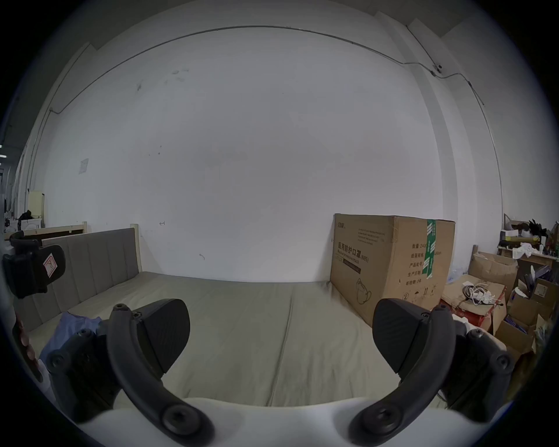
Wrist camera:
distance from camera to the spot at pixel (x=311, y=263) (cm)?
113.8 centimeters
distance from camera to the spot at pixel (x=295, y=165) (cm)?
108.6 centimeters
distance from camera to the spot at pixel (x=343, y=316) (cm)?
67.7 centimeters
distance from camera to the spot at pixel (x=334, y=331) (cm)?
56.9 centimeters
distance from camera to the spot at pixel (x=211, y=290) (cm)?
90.6 centimeters
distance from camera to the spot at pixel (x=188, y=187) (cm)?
103.3 centimeters
